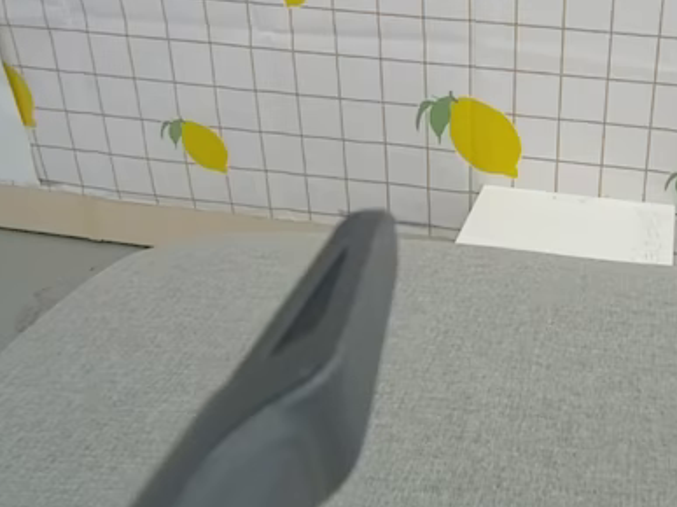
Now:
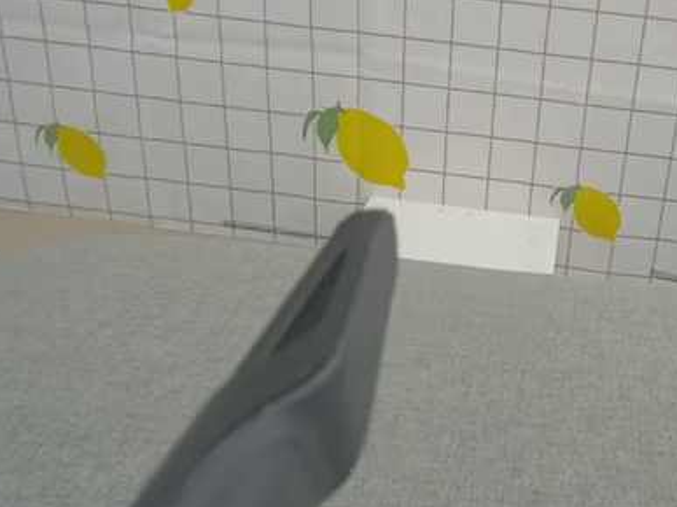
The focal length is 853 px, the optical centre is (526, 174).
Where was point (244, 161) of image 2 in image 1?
[358, 152]
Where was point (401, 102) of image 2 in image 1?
[513, 90]
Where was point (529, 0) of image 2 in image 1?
out of view
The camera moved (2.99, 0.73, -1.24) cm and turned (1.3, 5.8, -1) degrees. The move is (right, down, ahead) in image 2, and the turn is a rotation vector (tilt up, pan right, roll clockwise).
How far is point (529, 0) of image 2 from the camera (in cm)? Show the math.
Same point in image 1: out of view, so can't triangulate
Depth ≈ 87.1 cm
